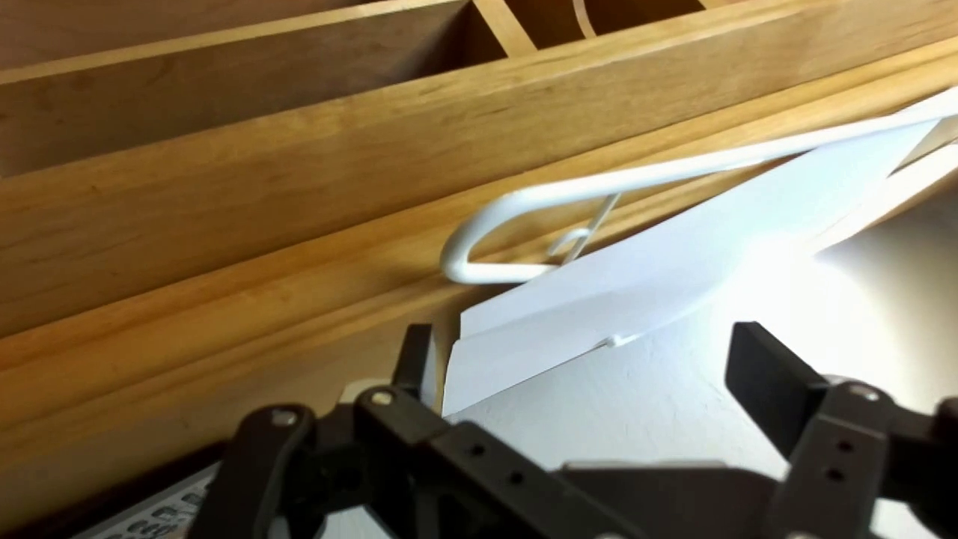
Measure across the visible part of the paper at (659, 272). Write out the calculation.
True span ≈ 27.4 cm
Edge pixels: (447, 371), (900, 162)
Span in the image = √((900 − 447)² + (371 − 162)²) = 499 px
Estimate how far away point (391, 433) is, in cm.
10.3
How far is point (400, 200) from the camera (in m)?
0.205
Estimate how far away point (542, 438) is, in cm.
41.1
